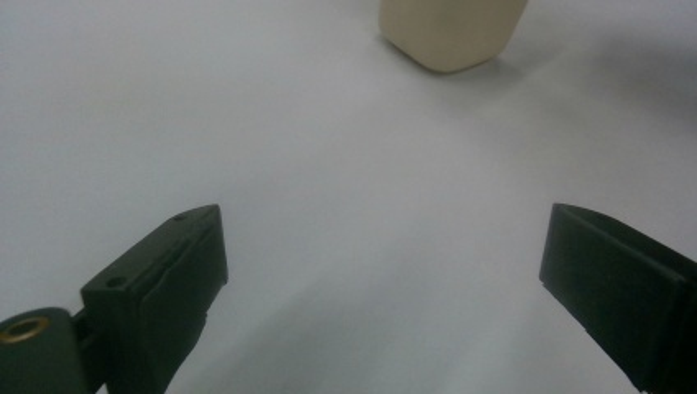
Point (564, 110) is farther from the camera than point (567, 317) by 96 mm.
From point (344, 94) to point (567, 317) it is 169 mm.
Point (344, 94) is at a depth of 227 mm.
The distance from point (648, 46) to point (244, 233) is 395 mm.
